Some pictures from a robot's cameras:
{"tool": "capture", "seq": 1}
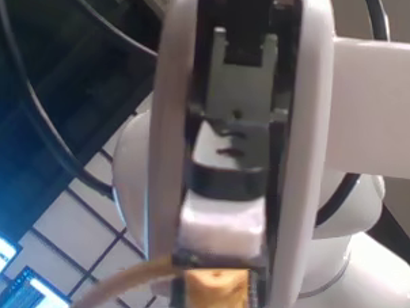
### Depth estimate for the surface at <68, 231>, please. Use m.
3.82 m.

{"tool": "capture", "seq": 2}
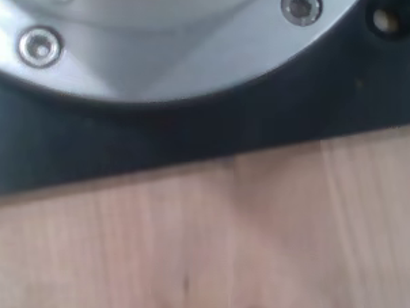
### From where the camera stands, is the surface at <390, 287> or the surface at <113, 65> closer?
The surface at <113, 65>.

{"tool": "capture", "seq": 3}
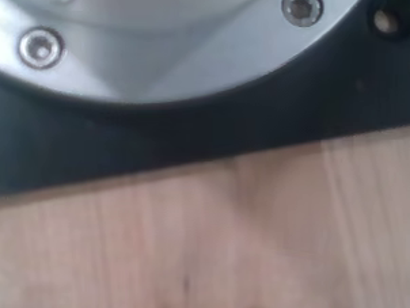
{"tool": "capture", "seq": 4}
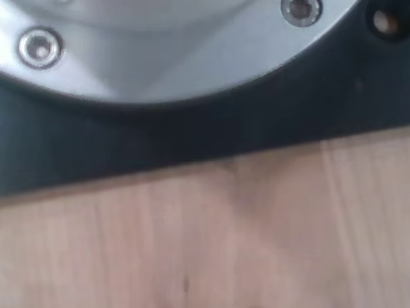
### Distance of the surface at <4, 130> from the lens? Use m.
0.17 m.

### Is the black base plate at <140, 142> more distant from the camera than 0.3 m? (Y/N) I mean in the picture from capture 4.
N.

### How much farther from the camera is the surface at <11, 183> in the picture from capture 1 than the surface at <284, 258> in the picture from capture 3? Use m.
3.45 m.

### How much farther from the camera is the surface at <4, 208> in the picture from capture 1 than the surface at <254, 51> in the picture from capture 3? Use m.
3.46 m.

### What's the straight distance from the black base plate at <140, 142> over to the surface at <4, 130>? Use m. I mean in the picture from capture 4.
0.03 m.

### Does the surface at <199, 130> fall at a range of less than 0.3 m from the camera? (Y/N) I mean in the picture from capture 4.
Y.

